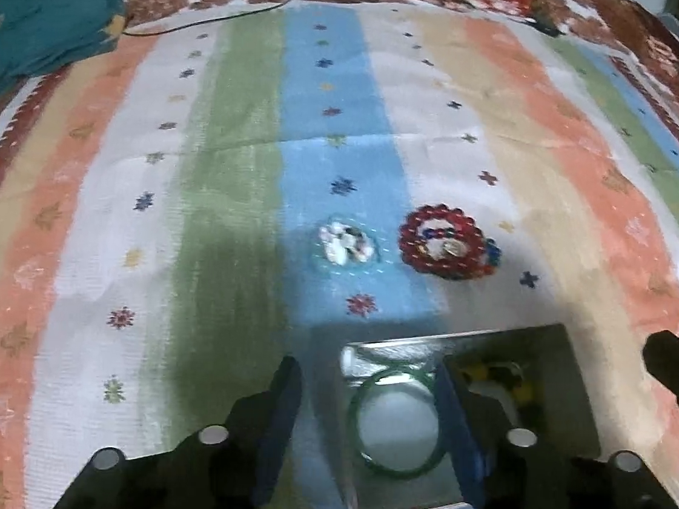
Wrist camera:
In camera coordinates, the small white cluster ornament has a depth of 12in.
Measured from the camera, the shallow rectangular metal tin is 8in away.
